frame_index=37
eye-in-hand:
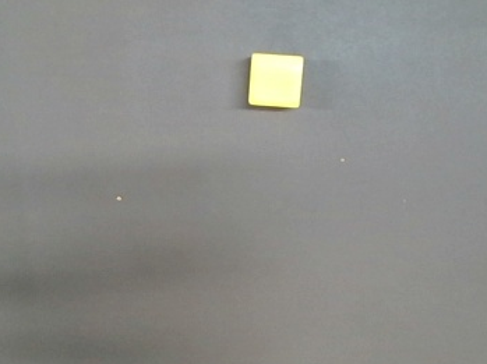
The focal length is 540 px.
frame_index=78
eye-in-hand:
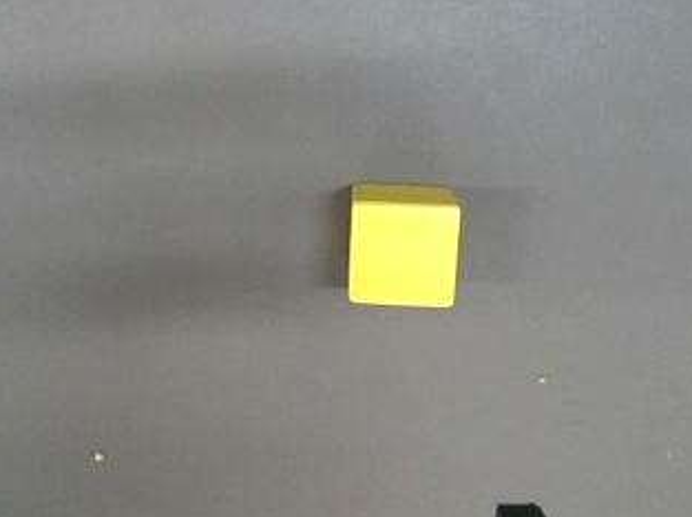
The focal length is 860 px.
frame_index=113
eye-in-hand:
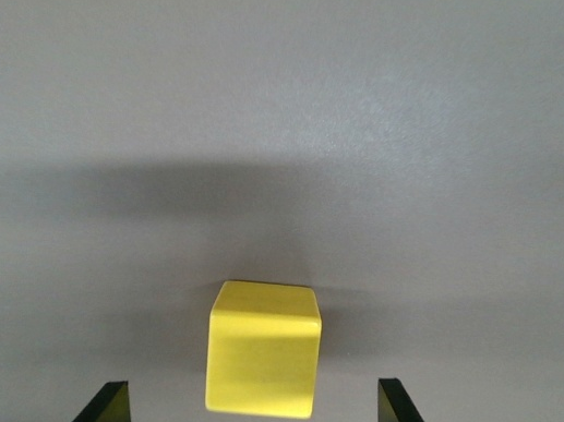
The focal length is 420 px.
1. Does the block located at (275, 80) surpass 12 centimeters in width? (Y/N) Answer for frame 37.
N
